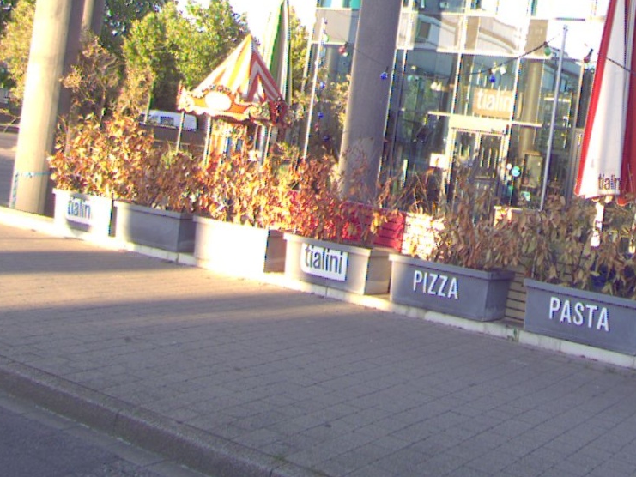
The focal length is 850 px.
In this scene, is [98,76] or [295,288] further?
[98,76]

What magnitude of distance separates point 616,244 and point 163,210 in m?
5.28

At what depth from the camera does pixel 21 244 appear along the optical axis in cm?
968

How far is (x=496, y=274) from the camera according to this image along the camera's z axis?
7.04 meters

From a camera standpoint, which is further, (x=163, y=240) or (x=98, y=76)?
(x=98, y=76)

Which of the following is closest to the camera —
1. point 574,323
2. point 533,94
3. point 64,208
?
point 574,323

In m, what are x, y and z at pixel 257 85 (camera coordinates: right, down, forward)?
(-0.82, -2.06, 11.96)

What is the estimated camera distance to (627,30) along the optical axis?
994 cm

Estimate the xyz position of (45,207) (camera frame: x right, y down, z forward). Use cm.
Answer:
(-364, -44, 1222)

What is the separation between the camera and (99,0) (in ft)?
46.2

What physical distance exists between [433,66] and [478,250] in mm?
13290

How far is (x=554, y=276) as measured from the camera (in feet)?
22.0

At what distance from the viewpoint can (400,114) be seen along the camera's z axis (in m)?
18.0

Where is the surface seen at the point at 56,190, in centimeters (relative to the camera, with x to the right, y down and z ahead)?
(-305, -57, 1062)

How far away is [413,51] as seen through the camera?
17689 millimetres

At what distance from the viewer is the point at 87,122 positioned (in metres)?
12.5

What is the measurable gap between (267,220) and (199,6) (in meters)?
25.6

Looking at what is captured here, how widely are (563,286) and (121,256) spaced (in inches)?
193

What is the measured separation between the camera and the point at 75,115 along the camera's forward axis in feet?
41.6

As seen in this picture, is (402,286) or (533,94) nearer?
(402,286)

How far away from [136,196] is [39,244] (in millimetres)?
1091

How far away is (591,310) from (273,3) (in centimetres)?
1048

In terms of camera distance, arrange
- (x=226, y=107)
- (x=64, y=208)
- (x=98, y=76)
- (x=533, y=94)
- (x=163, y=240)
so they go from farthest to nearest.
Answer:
1. (x=533, y=94)
2. (x=98, y=76)
3. (x=226, y=107)
4. (x=64, y=208)
5. (x=163, y=240)
